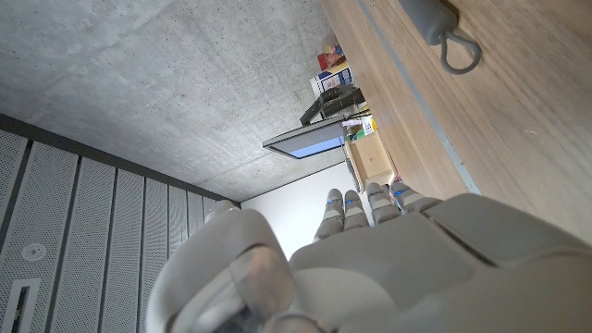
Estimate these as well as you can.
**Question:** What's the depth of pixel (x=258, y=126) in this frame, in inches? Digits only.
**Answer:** 60.5

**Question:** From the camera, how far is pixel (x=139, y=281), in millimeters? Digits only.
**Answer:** 1304

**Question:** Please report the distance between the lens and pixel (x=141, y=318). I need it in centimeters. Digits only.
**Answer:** 124.3

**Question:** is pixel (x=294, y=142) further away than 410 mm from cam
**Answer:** Yes

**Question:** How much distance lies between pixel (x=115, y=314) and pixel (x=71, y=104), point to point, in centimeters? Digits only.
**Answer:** 105.3

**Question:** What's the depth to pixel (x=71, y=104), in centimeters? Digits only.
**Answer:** 104.2

